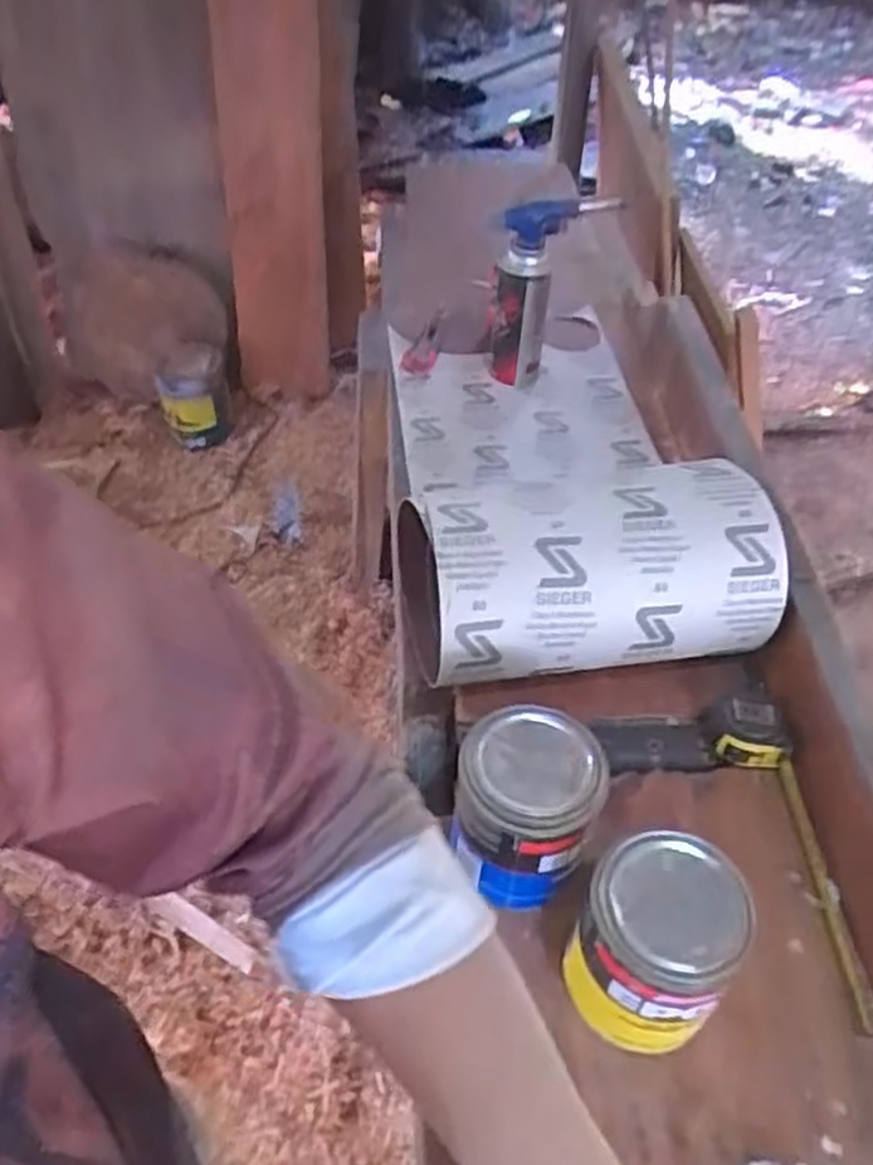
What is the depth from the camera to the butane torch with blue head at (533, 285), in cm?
109.4
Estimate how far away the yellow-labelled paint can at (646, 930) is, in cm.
59.2
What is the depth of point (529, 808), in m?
0.599
